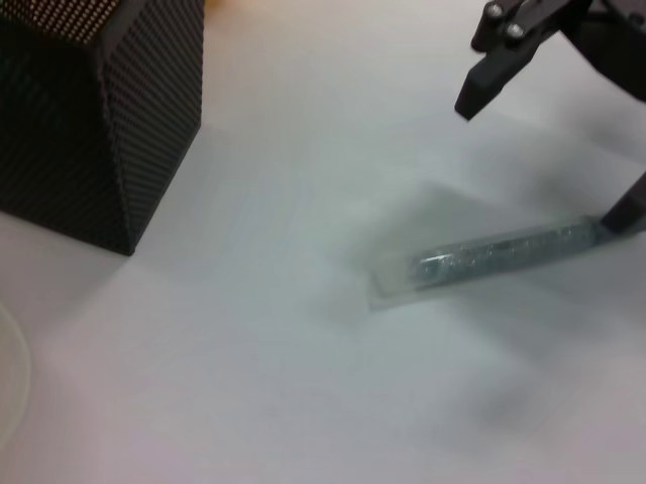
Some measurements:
For this image, determine the depth of the spot at (370, 243). Answer in cm. Digits only.
26.0
For this image, determine the depth of the spot at (43, 427). Answer in cm. Digits only.
20.5
For this image, determine the depth of the spot at (290, 217). Answer in cm. Digits only.
25.9
